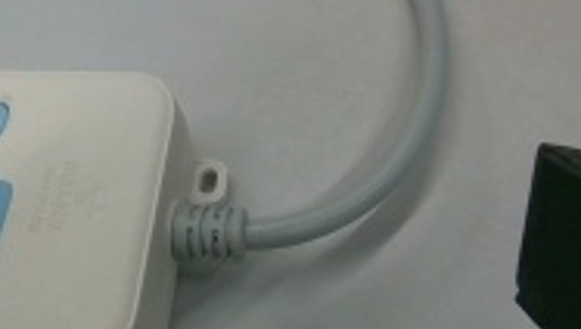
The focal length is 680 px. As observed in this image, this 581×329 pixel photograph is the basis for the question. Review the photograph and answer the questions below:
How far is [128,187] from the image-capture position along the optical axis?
147 millimetres

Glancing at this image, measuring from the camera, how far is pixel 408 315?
6.41 inches

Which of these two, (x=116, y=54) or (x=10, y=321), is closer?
(x=10, y=321)

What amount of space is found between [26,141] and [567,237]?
0.12 m

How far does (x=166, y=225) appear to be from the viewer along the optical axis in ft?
0.49

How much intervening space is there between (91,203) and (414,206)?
0.265 feet

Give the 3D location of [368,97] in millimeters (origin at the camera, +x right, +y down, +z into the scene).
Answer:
(21, -19, 191)

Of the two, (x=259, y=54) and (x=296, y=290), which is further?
(x=259, y=54)

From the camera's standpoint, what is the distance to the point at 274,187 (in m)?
0.18

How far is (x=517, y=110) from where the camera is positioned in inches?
7.44

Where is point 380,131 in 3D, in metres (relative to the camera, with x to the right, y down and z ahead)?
(0.023, -0.009, 0.186)

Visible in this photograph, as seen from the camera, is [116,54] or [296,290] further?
[116,54]

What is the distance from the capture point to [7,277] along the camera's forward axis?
5.39 inches

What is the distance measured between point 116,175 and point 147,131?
13 millimetres

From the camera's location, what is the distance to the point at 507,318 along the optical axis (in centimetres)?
16.2

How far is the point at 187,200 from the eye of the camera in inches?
6.49

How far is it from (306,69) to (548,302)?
11.4 centimetres
